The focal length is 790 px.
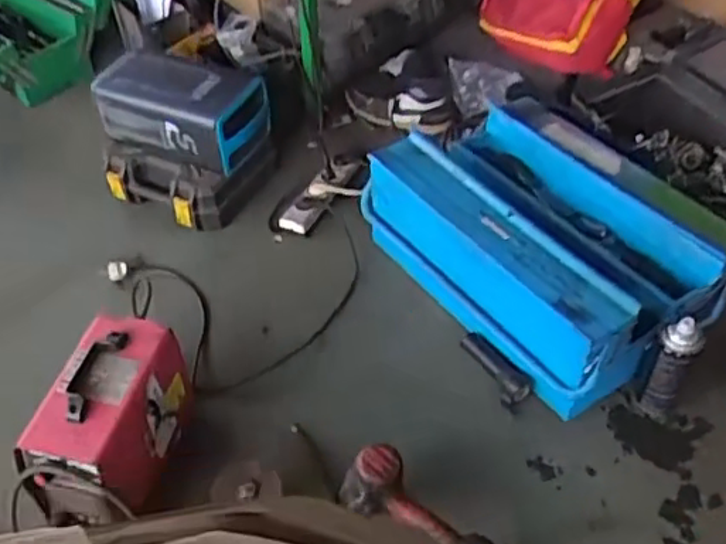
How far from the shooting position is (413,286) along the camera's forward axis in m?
1.47

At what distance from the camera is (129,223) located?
5.467 feet

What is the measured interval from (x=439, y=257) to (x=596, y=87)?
0.54 m

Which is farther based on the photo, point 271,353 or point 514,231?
point 271,353

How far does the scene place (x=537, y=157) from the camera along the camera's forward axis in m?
1.46

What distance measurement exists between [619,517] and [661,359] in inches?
9.41

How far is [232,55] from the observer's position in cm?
166.1

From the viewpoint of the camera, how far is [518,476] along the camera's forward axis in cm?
123.6

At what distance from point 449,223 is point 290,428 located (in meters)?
0.42

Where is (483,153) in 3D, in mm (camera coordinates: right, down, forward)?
(216, -214, 1455)

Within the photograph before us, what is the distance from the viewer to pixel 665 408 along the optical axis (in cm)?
127.1

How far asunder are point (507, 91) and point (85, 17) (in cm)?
108.9

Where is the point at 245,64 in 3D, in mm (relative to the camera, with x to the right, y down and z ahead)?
(-248, -436, 1655)

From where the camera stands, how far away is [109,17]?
200.1 centimetres

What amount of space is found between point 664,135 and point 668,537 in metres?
0.77

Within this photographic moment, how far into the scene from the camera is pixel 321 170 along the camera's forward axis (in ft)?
5.42

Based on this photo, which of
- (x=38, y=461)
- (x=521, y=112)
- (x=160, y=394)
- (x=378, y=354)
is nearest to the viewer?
(x=38, y=461)

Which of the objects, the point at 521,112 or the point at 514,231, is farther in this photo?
the point at 521,112

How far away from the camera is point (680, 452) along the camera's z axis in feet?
4.01

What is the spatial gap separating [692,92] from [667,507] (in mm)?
820

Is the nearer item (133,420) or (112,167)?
(133,420)

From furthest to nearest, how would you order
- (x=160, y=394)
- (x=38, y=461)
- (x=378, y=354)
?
(x=378, y=354) > (x=160, y=394) > (x=38, y=461)

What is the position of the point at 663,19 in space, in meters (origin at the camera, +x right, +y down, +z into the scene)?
(0.627, -0.530, 1.723)
